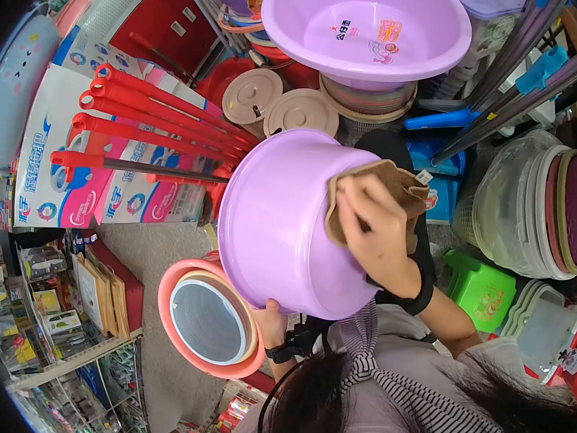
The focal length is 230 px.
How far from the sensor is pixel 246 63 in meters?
0.81

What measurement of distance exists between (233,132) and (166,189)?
0.32 m

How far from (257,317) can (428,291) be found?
10.02 inches

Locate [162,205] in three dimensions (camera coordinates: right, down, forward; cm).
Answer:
(-44.3, -3.6, 70.7)

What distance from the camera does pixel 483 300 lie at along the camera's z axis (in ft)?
1.51

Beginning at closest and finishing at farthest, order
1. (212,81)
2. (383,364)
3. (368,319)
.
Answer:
(383,364), (368,319), (212,81)

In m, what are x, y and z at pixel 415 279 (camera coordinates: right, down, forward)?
(0.146, 0.074, 0.225)

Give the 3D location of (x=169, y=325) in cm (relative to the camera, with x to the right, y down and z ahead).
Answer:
(-35.3, 31.6, 53.8)

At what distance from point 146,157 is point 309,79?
67.4cm

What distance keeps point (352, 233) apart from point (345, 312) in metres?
0.14

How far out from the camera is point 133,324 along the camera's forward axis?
1.09m

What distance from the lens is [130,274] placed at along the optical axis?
3.654ft

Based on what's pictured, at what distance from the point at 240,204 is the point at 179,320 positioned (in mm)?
473

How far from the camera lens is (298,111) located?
23.44 inches

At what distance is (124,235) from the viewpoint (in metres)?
1.10

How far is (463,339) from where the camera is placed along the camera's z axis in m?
0.23

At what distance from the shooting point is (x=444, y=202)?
69.0 cm

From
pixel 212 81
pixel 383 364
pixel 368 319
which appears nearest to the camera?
pixel 383 364

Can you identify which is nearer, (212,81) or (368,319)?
(368,319)

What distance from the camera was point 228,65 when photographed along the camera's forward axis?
2.686ft

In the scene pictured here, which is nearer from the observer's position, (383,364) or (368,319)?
(383,364)

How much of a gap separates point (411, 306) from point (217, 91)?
41.80 inches
